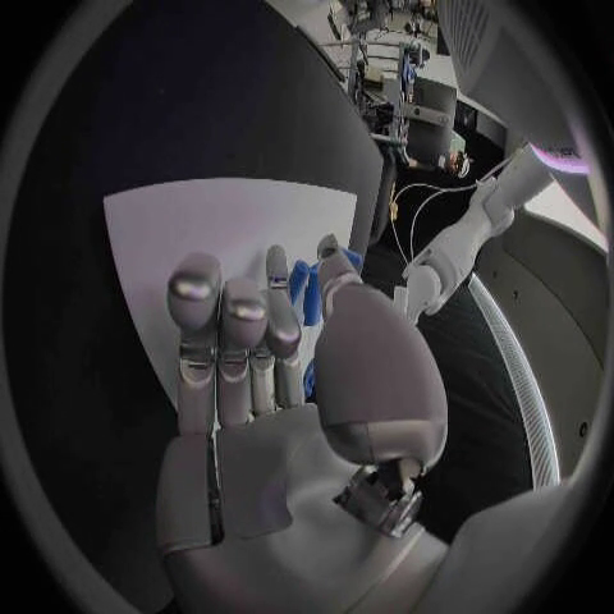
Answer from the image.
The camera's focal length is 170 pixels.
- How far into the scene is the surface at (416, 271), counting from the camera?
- 14.0 in from the camera.
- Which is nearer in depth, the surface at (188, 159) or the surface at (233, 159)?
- the surface at (188, 159)
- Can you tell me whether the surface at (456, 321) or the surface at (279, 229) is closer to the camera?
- Pretty sure it's the surface at (279, 229).
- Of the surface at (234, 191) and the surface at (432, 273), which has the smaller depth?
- That would be the surface at (234, 191).
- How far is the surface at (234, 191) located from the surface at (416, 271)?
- ~16.0 in
